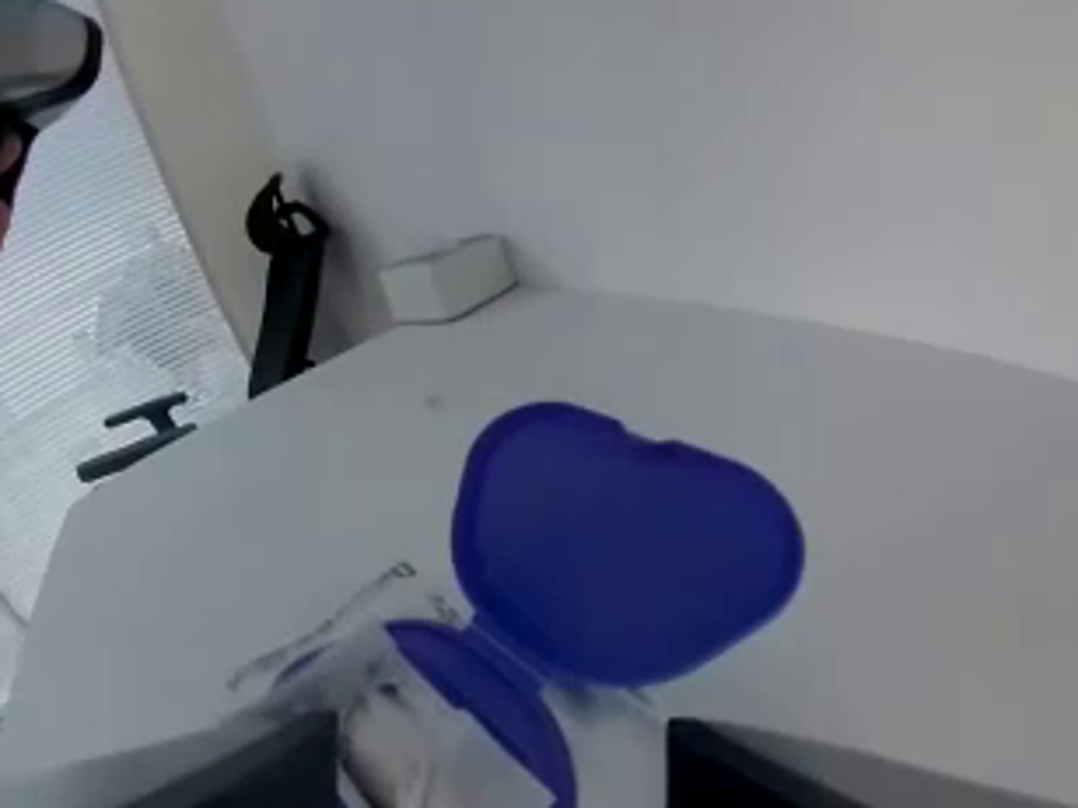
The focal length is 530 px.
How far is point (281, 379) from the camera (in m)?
1.086
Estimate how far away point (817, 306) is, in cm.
34.7
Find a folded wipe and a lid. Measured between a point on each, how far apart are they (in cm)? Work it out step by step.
Folded wipe: at (414, 767), depth ≈ 12.4 cm
Lid: at (628, 540), depth ≈ 14.1 cm
Offset in the image plane ≈ 8.1 cm
Depth offset = 14.1 − 12.4 = 1.7 cm
Distance = √(offset in the image plane² + depth offset²) = √(8.1² + 1.7²) = 8.3 cm
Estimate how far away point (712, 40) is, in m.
0.288
